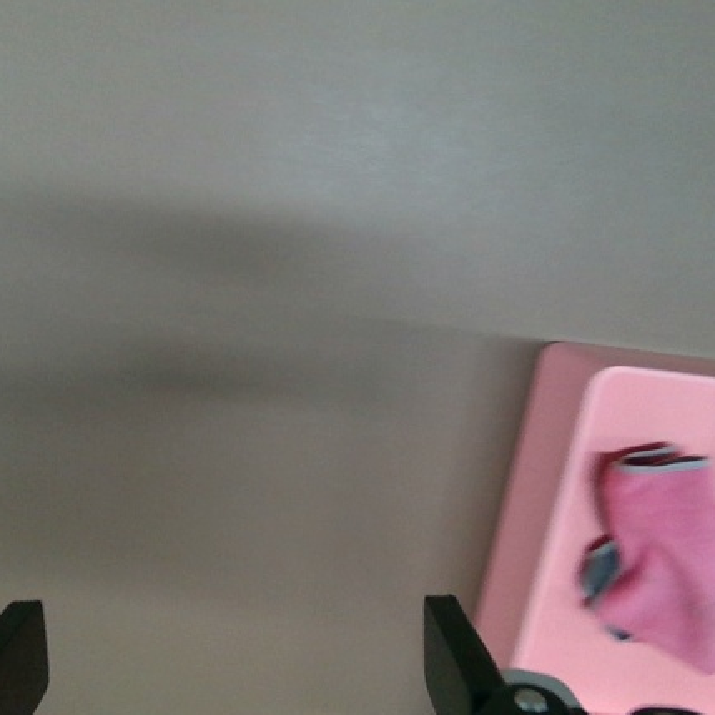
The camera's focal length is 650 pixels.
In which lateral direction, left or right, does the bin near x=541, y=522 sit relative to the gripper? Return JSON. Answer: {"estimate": "right"}
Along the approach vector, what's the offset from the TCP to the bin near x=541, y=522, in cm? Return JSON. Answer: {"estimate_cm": 21.9}
